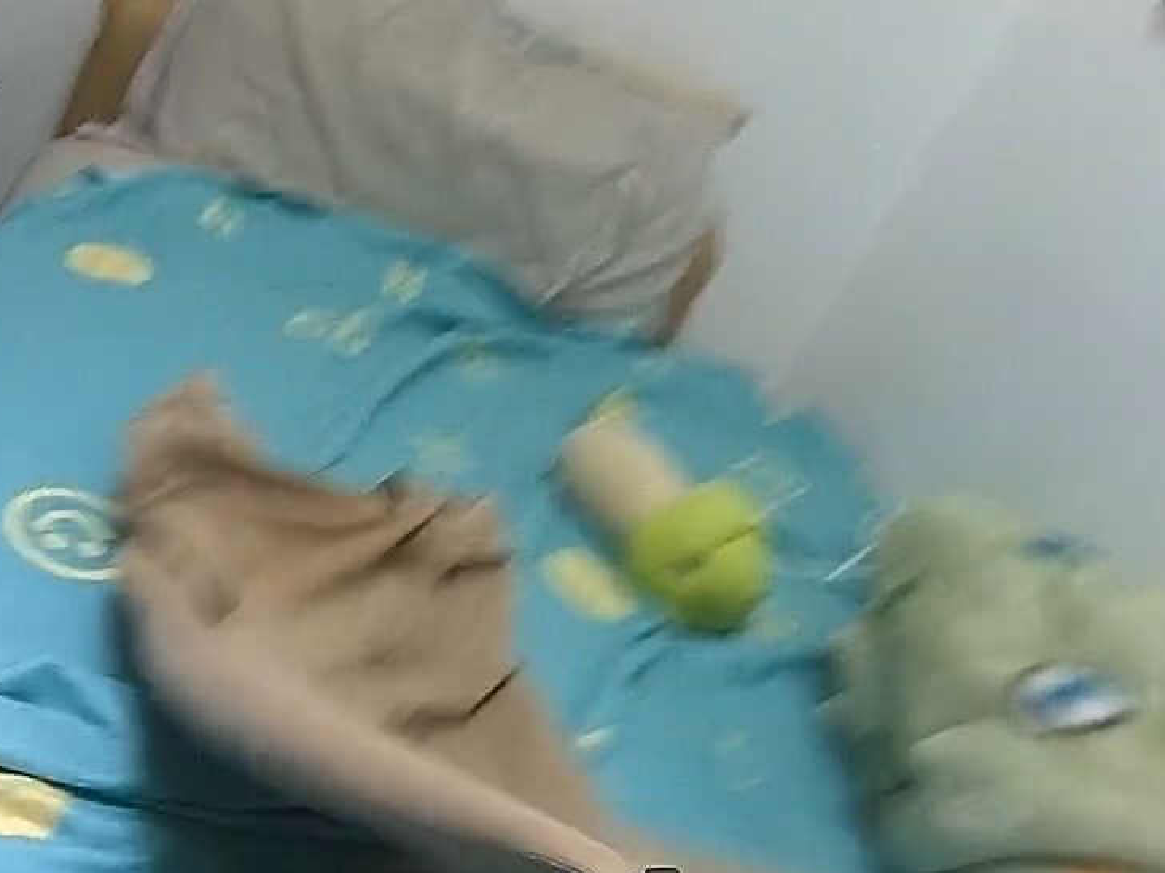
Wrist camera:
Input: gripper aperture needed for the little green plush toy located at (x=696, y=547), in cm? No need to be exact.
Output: 9 centimetres
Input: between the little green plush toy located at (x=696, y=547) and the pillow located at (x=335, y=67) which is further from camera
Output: The pillow
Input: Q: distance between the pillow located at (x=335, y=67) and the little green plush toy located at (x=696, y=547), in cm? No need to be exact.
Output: 70 centimetres
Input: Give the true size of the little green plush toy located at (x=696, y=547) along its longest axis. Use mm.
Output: 201 millimetres
